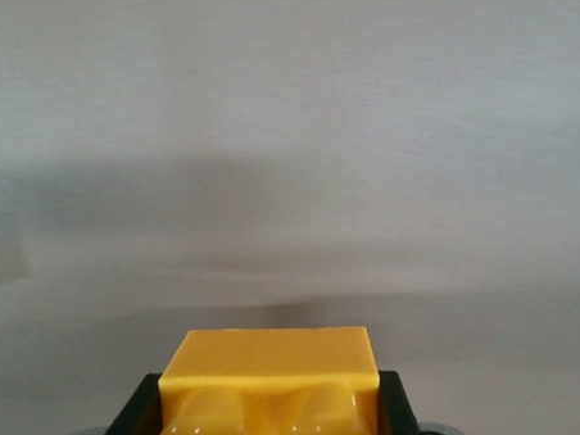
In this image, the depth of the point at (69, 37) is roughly 20.4 cm.
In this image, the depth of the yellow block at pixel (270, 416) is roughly 14.4 cm.
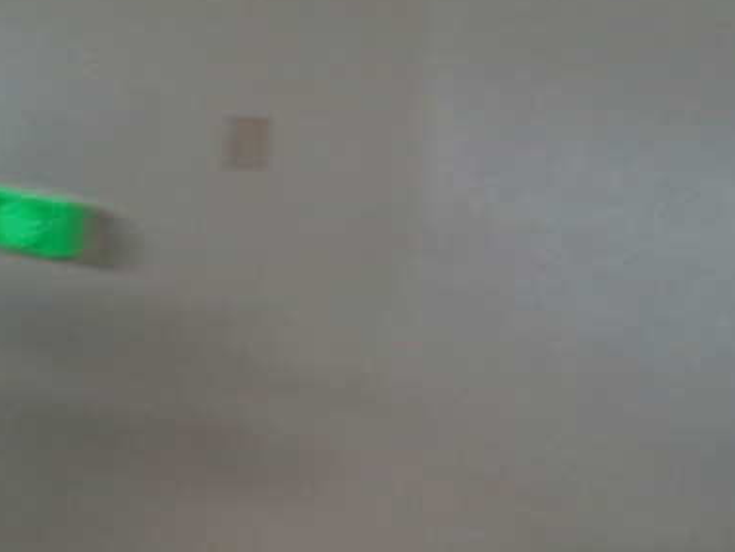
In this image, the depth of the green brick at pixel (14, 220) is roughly 36.8 cm.
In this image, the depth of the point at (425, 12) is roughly 42.8 cm.
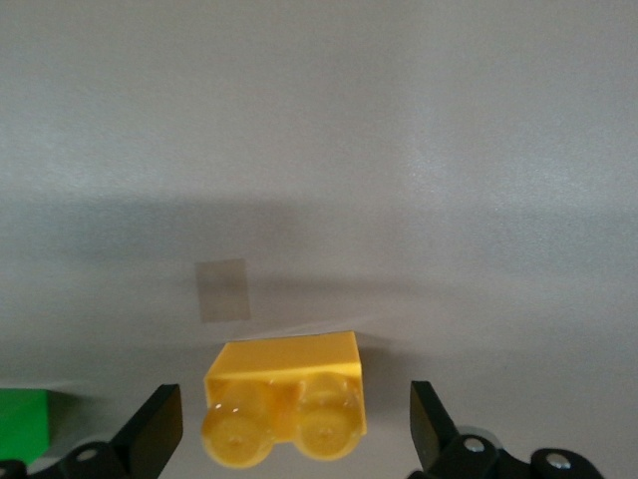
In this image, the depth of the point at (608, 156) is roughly 18.1 cm.
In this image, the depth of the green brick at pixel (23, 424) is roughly 17.5 cm.
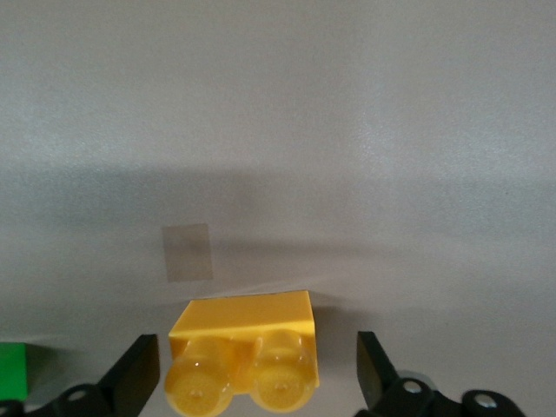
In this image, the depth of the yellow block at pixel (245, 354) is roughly 14.8 cm.
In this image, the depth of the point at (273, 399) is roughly 12.8 cm.
